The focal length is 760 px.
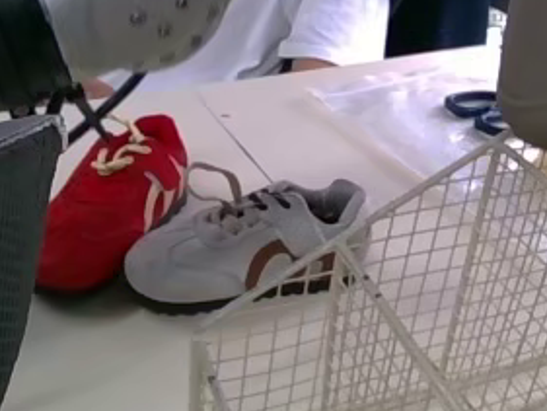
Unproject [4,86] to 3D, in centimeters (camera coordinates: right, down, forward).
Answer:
(-8.8, -3.9, 24.6)

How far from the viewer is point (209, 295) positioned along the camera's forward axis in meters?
0.475

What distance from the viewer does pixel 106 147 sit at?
527 millimetres

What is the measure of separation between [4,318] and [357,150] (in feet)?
1.904

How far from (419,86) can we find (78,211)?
0.403m

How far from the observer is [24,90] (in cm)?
25.0

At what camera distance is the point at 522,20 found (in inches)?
10.21

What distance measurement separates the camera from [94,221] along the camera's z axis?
1.595ft

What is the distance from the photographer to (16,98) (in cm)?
25.0

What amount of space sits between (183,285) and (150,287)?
0.79 inches

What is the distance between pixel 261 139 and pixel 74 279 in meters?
0.255

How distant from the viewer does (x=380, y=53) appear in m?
0.942

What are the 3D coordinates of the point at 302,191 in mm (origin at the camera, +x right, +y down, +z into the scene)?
(19, -10, 494)

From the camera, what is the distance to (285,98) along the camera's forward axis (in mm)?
734

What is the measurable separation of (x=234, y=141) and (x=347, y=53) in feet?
1.006

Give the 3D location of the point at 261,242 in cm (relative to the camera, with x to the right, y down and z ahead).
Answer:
(-0.7, 2.2, 47.8)

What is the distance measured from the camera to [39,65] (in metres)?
0.246
